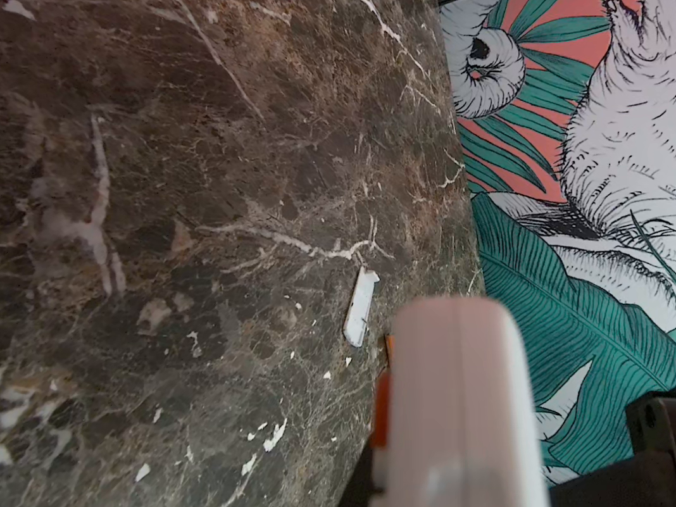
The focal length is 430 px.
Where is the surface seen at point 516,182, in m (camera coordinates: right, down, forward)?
(0.337, -0.125, 0.749)

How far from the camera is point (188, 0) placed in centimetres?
24.9

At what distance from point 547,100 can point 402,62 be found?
0.350 metres

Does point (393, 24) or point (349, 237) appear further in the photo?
point (393, 24)

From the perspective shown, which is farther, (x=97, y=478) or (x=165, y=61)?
(x=165, y=61)

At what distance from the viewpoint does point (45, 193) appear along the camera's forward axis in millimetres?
186

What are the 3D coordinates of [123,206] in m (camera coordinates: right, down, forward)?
(-0.089, -0.021, 0.210)

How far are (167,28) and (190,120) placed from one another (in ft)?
0.147

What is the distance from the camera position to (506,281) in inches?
30.87

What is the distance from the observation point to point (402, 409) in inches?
2.63

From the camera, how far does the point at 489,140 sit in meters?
0.764

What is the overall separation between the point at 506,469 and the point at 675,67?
81.5cm

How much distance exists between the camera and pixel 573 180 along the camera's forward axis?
27.39 inches

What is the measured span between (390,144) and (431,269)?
6.14 inches

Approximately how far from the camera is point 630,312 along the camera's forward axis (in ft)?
2.220

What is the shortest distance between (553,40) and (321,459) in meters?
0.730

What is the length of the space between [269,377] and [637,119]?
0.710 metres

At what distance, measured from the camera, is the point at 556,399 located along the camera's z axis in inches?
30.22

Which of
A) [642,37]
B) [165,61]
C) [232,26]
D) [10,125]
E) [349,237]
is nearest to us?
[10,125]

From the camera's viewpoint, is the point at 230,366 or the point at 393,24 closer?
the point at 230,366

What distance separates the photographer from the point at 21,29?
183mm

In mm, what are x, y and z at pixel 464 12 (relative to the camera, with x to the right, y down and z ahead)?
(242, -436, 754)

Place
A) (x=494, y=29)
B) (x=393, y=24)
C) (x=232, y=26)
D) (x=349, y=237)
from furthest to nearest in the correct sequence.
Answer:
1. (x=494, y=29)
2. (x=393, y=24)
3. (x=349, y=237)
4. (x=232, y=26)
